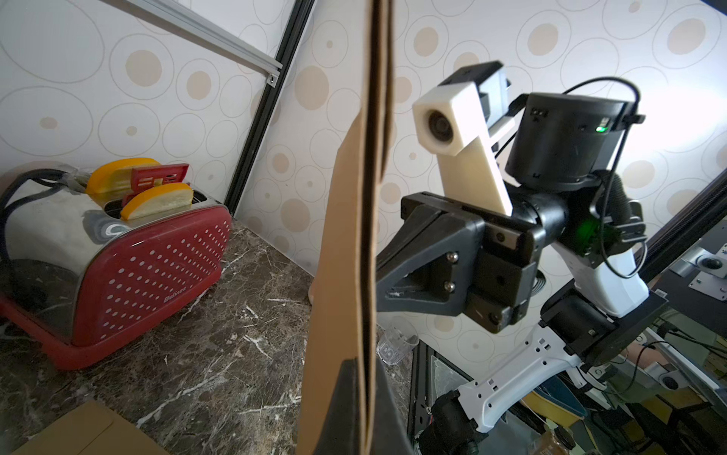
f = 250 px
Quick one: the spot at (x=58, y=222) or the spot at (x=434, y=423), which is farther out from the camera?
I think the spot at (x=434, y=423).
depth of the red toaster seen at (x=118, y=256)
31.0 centimetres, roughly.
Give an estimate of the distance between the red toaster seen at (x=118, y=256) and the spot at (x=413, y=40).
The distance is about 70.8 centimetres.
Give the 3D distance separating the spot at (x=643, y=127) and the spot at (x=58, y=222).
Looks like 102.8 centimetres.
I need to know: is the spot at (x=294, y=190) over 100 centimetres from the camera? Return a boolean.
False
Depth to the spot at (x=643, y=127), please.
Approximately 55.3 centimetres.
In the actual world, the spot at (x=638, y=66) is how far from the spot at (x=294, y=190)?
~86.4 centimetres
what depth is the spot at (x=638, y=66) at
Depth: 53.3 centimetres.
